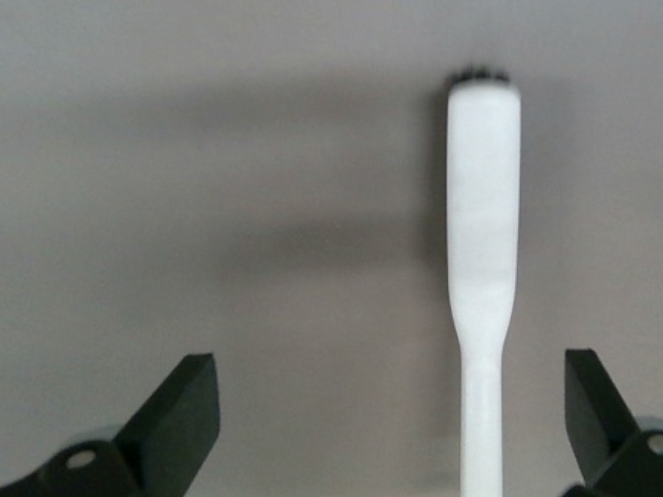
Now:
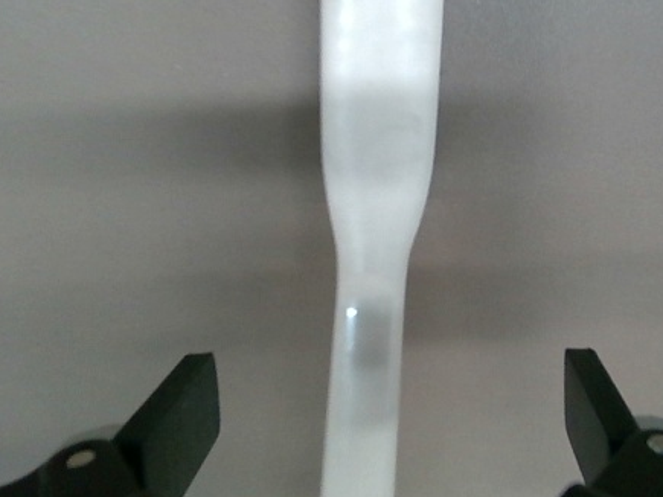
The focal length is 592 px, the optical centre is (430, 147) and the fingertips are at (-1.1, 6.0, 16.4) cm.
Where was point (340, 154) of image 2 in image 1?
[461, 294]
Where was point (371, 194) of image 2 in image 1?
[480, 316]
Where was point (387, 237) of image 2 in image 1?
[490, 339]
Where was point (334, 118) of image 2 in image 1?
[456, 273]
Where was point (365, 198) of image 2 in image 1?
[477, 319]
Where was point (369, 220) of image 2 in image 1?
[480, 331]
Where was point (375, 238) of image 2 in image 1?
[484, 341]
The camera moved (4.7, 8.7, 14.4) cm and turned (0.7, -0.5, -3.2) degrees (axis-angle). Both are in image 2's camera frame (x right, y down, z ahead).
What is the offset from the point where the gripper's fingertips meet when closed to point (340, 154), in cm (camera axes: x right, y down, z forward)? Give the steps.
Same point in image 1: (461, 294)
Lens distortion: small
With the camera's turn undone = (461, 294) rotated by (-0.7, 0.5, 3.2) degrees = (458, 303)
Parallax in y = 303 − 154 = 149 px
Pixels from centre = 303 − 147 = 156 px
Depth = (focal length × move down − pixels from centre × move ahead) / parallax = (592 × 8.7 − 156 × 14.4) / 149 = (5150.4 − 2246.4) / 149 = 2904 / 149 = 19.5 cm
Right of the camera = (x − centre x) × depth / focal length = (340 − 430) × 19.5 / 592 = -3.0 cm
Down from the camera = (y − centre y) × depth / focal length = (154 − 147) × 19.5 / 592 = 0.2 cm
From the fingertips = (right, down, depth) − fingertips = (-3.0, 0.2, 19.5) − (-1.1, 6.0, 16.4) = (-1.9, -5.8, 3.1) cm
Would closing now pinch that exact spot? no
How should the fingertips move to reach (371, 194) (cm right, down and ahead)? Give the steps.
Same point in image 1: (480, 316)
Lens distortion: small
With the camera's turn undone = (480, 316) rotated by (-0.7, 0.5, 3.2) degrees = (476, 327)
Parallax in y = 327 − 194 = 133 px
Pixels from centre = 327 − 147 = 180 px
Depth = (focal length × move down − pixels from centre × move ahead) / parallax = (592 × 8.7 − 180 × 14.4) / 133 = (5150.4 − 2592) / 133 = 2558.4 / 133 = 19.2 cm
Right of the camera = (x − centre x) × depth / focal length = (371 − 430) × 19.2 / 592 = -1.9 cm
Down from the camera = (y − centre y) × depth / focal length = (194 − 147) × 19.2 / 592 = 1.5 cm
From the fingertips = (right, down, depth) − fingertips = (-1.9, 1.5, 19.2) − (-1.1, 6.0, 16.4) = (-0.8, -4.5, 2.8) cm
Would closing now pinch that exact spot? no
